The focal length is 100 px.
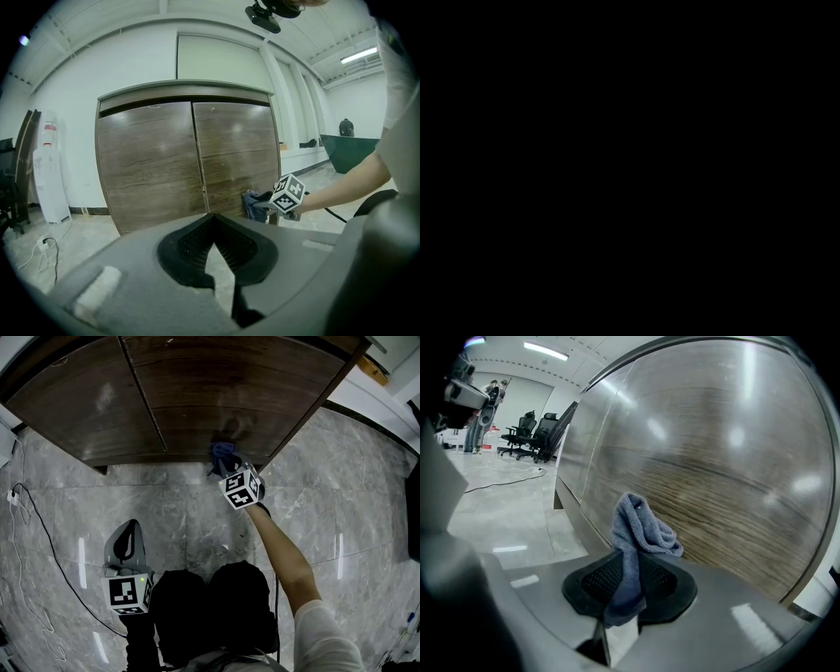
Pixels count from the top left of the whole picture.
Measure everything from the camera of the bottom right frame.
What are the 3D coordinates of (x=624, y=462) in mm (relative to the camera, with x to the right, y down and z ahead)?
(-11, -54, 125)

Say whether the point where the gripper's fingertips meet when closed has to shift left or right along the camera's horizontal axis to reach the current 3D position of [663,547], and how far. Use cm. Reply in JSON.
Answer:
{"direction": "right", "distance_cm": 3.7}

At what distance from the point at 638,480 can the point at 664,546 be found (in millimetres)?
77

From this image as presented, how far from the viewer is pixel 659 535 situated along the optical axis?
94 mm

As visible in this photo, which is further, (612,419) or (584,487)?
(584,487)

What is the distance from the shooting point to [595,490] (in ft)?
0.55

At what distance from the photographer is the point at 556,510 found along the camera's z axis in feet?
1.57

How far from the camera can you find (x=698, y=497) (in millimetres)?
73

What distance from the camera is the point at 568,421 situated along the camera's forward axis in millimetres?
1625

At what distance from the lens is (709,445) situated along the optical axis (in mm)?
61

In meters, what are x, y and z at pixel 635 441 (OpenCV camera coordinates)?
(0.002, -0.079, 0.113)

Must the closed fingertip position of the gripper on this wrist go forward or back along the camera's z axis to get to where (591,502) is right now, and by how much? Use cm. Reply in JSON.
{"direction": "forward", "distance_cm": 7.2}

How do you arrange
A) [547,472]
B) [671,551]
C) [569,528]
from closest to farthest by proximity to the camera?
[671,551], [569,528], [547,472]

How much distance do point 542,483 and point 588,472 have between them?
0.90 m

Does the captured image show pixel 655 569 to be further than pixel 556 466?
No

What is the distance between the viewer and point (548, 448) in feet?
5.29

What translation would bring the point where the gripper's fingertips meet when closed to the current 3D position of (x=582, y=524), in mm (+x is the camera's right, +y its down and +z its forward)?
(-102, -8, 91)

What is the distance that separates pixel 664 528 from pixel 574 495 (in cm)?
24.6

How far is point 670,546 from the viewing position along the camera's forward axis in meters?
0.09

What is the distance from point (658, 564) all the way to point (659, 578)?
0.01 m

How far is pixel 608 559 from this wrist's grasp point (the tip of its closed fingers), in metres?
0.03

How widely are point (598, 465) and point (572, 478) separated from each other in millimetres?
152

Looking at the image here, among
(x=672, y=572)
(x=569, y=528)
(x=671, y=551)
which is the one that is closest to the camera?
(x=672, y=572)

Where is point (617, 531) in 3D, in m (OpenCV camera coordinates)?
(-0.016, 0.030, 0.101)

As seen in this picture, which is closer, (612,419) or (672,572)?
(672,572)

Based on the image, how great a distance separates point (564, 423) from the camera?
1.58 m

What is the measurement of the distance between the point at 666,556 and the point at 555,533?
1.498 feet
